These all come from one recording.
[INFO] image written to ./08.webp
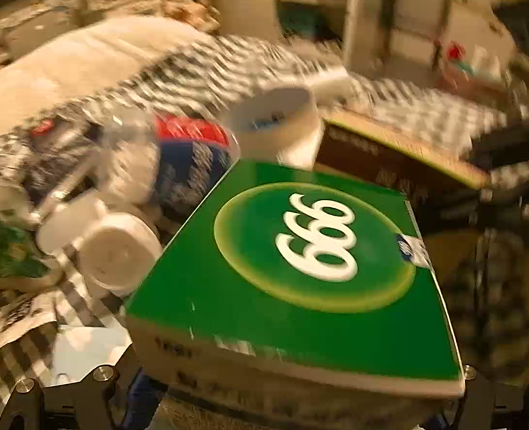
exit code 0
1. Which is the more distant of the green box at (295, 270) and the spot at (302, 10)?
The spot at (302, 10).
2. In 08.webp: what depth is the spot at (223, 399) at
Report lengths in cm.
About 6.4 centimeters.
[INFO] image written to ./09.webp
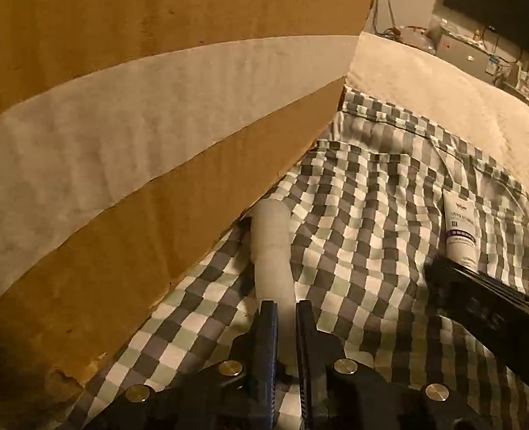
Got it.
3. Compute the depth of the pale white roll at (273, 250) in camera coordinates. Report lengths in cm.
About 14.4 centimeters.
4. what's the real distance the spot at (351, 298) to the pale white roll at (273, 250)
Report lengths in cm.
About 4.8 centimeters.
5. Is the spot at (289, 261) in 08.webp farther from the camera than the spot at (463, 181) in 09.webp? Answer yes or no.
No.
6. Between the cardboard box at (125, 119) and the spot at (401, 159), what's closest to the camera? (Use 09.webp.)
The cardboard box at (125, 119).
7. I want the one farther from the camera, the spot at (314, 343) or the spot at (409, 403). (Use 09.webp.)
The spot at (314, 343).
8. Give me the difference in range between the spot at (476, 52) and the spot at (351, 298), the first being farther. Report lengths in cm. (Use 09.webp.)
About 104.3 centimeters.
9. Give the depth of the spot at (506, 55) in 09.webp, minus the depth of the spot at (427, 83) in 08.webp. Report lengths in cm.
-53.4 centimeters.
